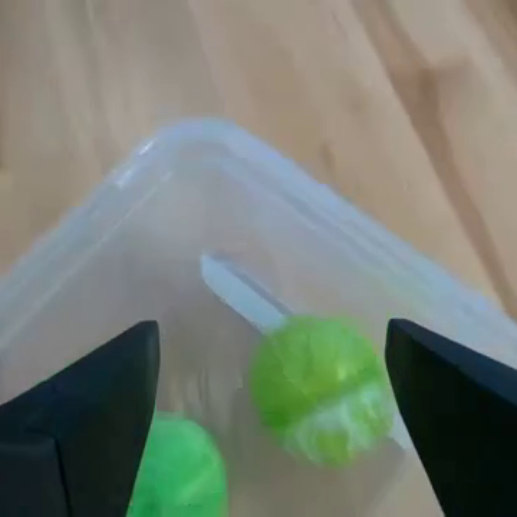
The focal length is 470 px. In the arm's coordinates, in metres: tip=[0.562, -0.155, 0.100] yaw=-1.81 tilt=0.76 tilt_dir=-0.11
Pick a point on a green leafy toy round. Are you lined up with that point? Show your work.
Green leafy toy round: at (322, 397)
Going straight down, the gripper lands at: (283, 376)
Error right in the image ~ 0.013 m
Error up in the image ~ -0.007 m
Image right, in the arm's axes = (cos(yaw), sin(yaw)) = (cos(-1.81), sin(-1.81)) = (-0.237, -0.972)
Image up, in the arm's axes = (-sin(yaw), cos(yaw)) = (0.972, -0.237)
Move = error right * image right + error up * image up = 0.013 * (-0.237, -0.972) + (-0.007) * (0.972, -0.237) = (-0.010, -0.011) m
New position = tip + move = (0.562, -0.155) + (-0.010, -0.011) = (0.552, -0.166) m
Length of the move = sqrt((-0.010)**2 + (-0.011)**2) = 0.015 m
Lined up (within 0.02 m)? 0.015 < 0.02, so yes
